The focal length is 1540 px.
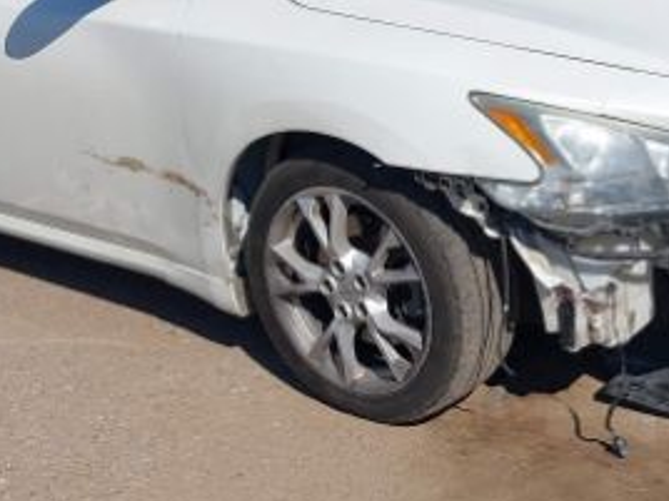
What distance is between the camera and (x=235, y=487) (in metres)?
4.03

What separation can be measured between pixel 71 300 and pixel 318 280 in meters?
1.52

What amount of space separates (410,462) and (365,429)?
0.22 meters

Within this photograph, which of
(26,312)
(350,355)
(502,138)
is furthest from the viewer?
(26,312)

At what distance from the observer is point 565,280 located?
3638 millimetres

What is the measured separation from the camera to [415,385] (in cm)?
402

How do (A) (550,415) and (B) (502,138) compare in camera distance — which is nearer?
(B) (502,138)

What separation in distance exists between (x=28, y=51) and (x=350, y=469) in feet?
5.34

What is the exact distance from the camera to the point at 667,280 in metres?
3.62

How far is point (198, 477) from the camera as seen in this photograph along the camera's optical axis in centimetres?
411

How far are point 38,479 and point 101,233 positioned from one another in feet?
2.87

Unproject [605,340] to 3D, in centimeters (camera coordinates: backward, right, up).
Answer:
(-367, 65, -22)

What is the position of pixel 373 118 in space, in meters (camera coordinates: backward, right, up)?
(-3.75, 0.09, 0.32)

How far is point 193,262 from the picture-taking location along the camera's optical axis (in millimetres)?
4456

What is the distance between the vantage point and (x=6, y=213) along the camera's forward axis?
16.6 feet

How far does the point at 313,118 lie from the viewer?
3.89m

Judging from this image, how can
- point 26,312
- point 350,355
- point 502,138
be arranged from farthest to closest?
point 26,312
point 350,355
point 502,138

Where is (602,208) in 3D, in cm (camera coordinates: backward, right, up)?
(-351, 62, 10)

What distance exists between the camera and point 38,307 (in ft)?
17.5

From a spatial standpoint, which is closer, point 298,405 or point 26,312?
point 298,405

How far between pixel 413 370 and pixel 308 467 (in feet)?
1.26

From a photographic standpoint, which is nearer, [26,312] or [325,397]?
[325,397]

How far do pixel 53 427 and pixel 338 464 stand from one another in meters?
0.91
